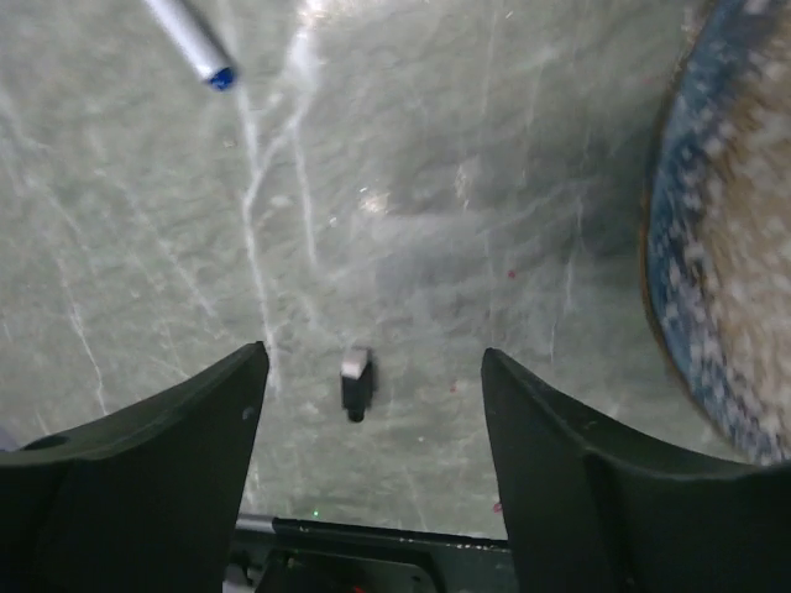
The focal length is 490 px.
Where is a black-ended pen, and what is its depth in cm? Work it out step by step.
Pixel: (207, 58)
Edges: (180, 49), (204, 30)
Size in pixels = sqrt((204 - 180)**2 + (49 - 30)**2) = 31 px
Actual size ~ 1.1 cm
Distance = focal length * actual size / size in pixels = 490 * 1.1 / 31 = 17.4 cm
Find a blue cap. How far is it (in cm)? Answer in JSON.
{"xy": [224, 79], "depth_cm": 17.3}
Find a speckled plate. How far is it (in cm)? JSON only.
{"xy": [718, 64], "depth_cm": 11.5}
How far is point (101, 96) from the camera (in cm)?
19.6
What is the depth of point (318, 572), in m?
0.330
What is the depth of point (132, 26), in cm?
17.5
